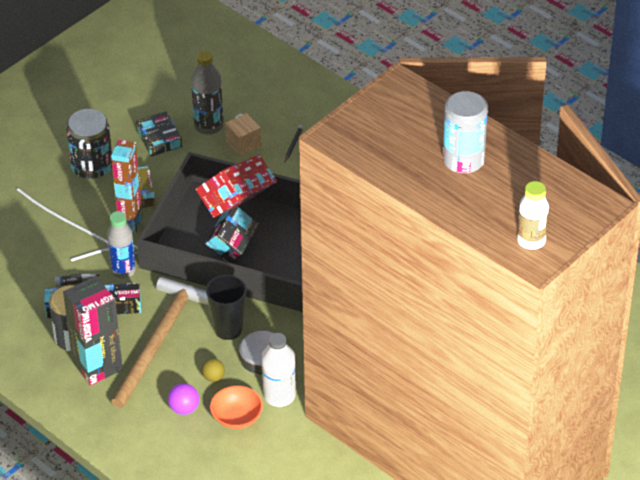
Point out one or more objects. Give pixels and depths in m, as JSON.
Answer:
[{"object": "hammer", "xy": [158, 333], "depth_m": 4.379}, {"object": "marker", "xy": [73, 279], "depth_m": 4.490}]

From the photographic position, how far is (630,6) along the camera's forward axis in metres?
5.708

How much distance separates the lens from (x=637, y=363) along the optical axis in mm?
4352

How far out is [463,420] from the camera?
3895mm

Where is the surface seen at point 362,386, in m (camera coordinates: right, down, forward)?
(0.074, 0.254, 4.065)

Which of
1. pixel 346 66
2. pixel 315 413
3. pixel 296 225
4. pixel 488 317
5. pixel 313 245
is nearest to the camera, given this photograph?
pixel 488 317

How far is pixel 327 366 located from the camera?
4111 mm

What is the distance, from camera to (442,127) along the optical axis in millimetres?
3776

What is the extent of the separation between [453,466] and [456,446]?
0.191ft

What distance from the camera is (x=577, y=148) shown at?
3.798 metres

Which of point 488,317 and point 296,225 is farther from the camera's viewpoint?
point 296,225

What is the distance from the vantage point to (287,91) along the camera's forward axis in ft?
15.971

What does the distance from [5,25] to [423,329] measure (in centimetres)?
143.6

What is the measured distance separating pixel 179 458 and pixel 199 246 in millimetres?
519

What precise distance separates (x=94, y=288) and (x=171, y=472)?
0.359 meters

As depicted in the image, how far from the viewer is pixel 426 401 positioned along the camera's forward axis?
3944 millimetres

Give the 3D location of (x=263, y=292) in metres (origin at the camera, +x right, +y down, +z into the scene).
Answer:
(-0.107, 0.100, 4.446)

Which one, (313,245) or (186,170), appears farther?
(186,170)
